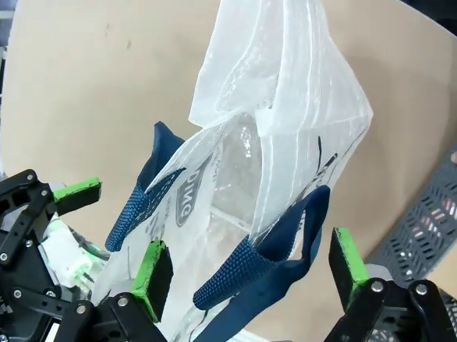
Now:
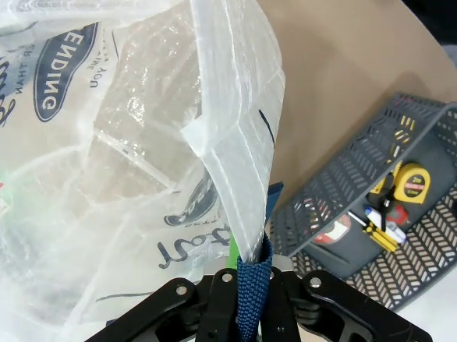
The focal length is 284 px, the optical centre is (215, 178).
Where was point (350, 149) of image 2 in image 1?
[426, 208]
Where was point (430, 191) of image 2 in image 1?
out of view
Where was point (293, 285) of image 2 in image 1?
on the gripper
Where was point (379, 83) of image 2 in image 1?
[443, 132]
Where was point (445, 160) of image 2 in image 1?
out of view
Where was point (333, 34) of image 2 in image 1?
[390, 93]
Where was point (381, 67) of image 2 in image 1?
[442, 114]
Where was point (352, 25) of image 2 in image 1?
[406, 78]
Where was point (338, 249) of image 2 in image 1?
hidden
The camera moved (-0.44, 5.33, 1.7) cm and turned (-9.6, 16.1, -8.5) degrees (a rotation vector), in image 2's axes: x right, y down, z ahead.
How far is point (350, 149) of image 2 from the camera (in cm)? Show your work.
Match in image 1: (426, 208)
Lens distortion: too large to triangulate
Depth by eye ≈ 34.0 cm
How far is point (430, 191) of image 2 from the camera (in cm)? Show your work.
Match in image 1: out of view, so can't triangulate
Depth by eye ≈ 37.1 cm
